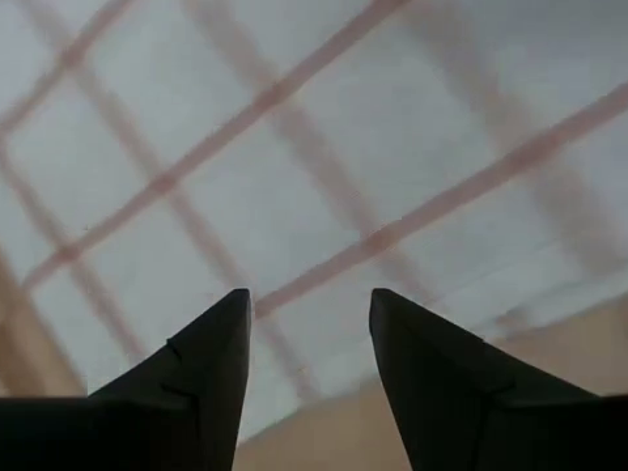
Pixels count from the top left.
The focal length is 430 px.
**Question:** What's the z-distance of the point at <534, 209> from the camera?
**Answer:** 15.3 cm

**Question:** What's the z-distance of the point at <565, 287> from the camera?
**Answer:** 15.7 cm

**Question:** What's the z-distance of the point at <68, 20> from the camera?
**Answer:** 16.7 cm

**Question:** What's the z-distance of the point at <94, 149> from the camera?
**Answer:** 17.8 cm

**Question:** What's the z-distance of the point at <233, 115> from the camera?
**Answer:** 16.4 cm

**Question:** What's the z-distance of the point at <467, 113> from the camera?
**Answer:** 15.0 cm

